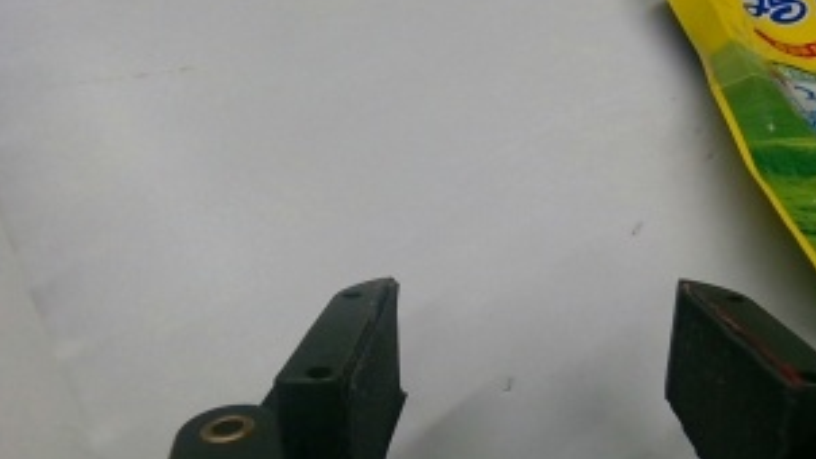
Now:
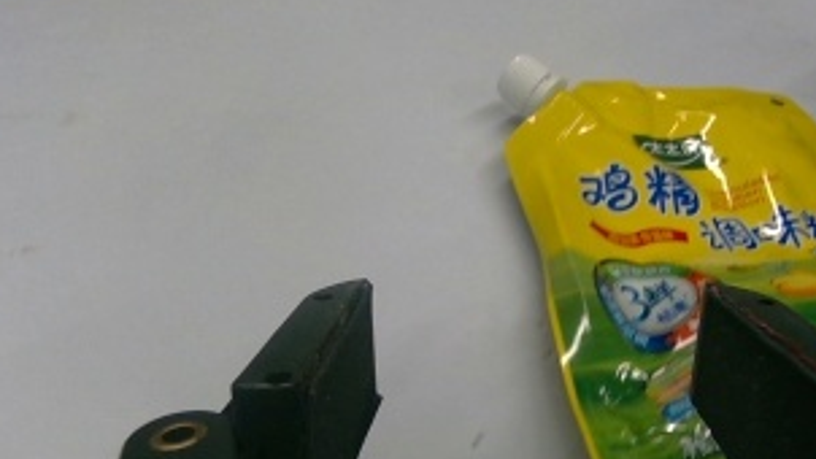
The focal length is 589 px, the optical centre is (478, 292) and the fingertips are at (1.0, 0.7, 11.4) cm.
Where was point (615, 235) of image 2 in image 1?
[782, 45]
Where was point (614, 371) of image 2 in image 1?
[798, 148]
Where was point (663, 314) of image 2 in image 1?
out of view
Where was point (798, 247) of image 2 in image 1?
out of view
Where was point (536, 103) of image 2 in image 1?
out of view
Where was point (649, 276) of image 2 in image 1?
out of view
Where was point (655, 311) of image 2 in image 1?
out of view
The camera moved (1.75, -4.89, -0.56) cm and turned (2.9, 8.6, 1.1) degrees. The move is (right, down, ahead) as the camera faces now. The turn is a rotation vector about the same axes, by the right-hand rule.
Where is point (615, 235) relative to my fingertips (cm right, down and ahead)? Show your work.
Match in image 1: (782, 45)
Lens distortion: small
Without the rotation = (782, 45) rotated by (-2.9, -8.6, -1.1) degrees = (669, 89)
Shift in y = 89 - 235 = -146 px
Pixels from centre = 89 - 292 = -203 px
Depth = (focal length * move down - pixels from centre * move ahead) / shift = (589 * (-4.89) - (-203) * (-0.56)) / (-146) = (-2880.21 - 113.68) / (-146) = -2993.89 / (-146) = 20.5 cm
Right of the camera = (x - centre x) * depth / focal length = (615 - 478) * 20.5 / 589 = 4.8 cm
Down from the camera = (y - centre y) * depth / focal length = (235 - 292) * 20.5 / 589 = -2.0 cm
Offset = (right, down, depth) - fingertips = (4.8, -2.0, 20.5) - (1.0, 0.7, 11.4) = (3.8, -2.7, 9.1) cm
Between the fingers? no
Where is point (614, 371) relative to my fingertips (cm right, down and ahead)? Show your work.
Match in image 1: (798, 148)
Lens distortion: small
Without the rotation = (798, 148) rotated by (-2.9, -8.6, -1.1) degrees = (686, 183)
Shift in y = 183 - 371 = -188 px
Pixels from centre = 183 - 292 = -109 px
Depth = (focal length * move down - pixels from centre * move ahead) / shift = (589 * (-4.89) - (-109) * (-0.56)) / (-188) = (-2880.21 - 61.04) / (-188) = -2941.25 / (-188) = 15.6 cm
Right of the camera = (x - centre x) * depth / focal length = (614 - 478) * 15.6 / 589 = 3.6 cm
Down from the camera = (y - centre y) * depth / focal length = (371 - 292) * 15.6 / 589 = 2.1 cm
Offset = (right, down, depth) - fingertips = (3.6, 2.1, 15.6) - (1.0, 0.7, 11.4) = (2.6, 1.4, 4.2) cm
Between the fingers? no
